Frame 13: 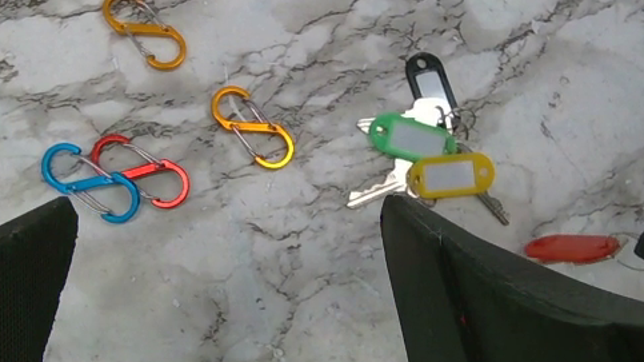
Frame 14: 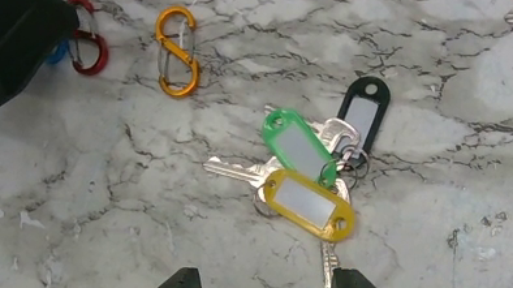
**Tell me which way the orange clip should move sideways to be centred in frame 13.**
right

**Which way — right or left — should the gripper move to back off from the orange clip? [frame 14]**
right

